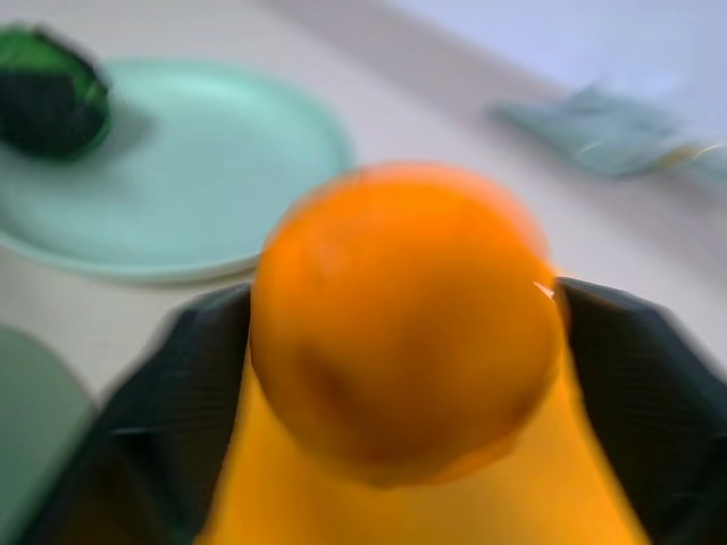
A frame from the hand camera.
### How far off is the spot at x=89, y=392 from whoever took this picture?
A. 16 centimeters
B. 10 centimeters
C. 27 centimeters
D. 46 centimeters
A. 16 centimeters

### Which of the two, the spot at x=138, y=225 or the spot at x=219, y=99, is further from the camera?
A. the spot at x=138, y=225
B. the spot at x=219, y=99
B. the spot at x=219, y=99

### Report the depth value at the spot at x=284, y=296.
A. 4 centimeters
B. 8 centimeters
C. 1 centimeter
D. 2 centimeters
B. 8 centimeters

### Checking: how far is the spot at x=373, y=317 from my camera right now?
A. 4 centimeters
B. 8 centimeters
B. 8 centimeters

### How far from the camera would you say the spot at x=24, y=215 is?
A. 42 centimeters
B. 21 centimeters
B. 21 centimeters

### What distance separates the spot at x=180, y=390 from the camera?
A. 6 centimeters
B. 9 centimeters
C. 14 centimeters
A. 6 centimeters

